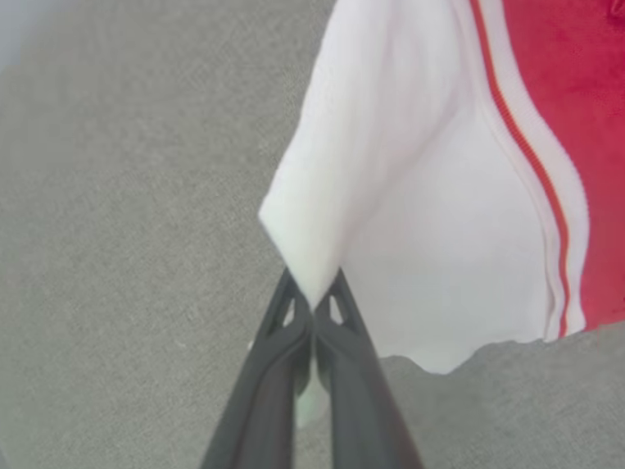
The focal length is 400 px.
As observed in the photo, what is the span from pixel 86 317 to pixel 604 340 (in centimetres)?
29.6

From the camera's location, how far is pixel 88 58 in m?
0.29

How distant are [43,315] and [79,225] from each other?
7.0 centimetres

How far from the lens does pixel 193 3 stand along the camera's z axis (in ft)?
0.85

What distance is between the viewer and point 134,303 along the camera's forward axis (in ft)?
0.82

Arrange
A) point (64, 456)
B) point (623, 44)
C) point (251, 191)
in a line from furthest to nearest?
1. point (64, 456)
2. point (251, 191)
3. point (623, 44)

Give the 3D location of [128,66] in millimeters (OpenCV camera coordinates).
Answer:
(-123, -112, 272)

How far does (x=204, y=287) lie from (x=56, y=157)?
0.507 ft

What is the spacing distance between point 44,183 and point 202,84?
14.2 centimetres

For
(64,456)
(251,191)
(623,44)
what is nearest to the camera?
(623,44)

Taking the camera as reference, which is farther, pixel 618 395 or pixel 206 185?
pixel 206 185

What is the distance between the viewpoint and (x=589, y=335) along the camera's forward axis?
0.580 ft

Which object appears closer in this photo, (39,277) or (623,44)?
(623,44)

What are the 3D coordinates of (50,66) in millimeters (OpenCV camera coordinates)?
(-196, -125, 305)

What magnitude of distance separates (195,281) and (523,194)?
18.0cm

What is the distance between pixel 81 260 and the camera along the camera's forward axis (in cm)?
26.9

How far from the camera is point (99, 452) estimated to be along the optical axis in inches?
10.15

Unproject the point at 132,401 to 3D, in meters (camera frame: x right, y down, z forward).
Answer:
(-0.111, 0.103, 0.249)

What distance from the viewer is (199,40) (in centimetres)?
25.2

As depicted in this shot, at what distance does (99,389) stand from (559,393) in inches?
10.47

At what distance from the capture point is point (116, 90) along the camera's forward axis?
0.27 m

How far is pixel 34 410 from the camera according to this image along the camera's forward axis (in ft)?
0.93

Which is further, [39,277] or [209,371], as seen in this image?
[39,277]
